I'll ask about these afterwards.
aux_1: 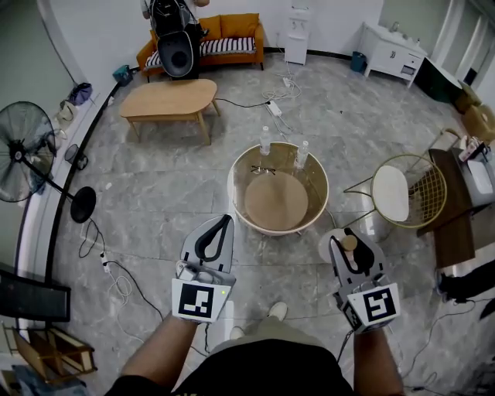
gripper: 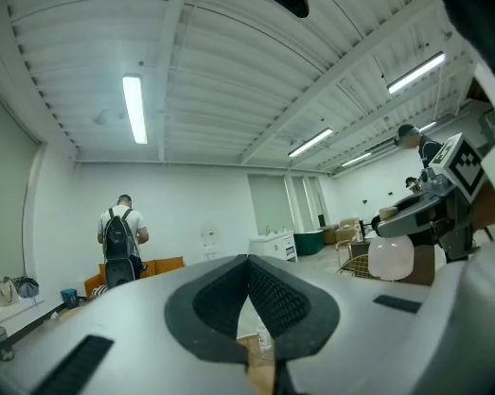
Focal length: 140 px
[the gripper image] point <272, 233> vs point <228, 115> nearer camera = Point <228, 115>.
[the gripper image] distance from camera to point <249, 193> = 3.77 metres.
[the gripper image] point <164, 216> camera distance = 2.66 metres.
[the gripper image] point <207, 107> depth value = 1.84 metres.
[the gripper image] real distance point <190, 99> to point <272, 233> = 3.50 metres.
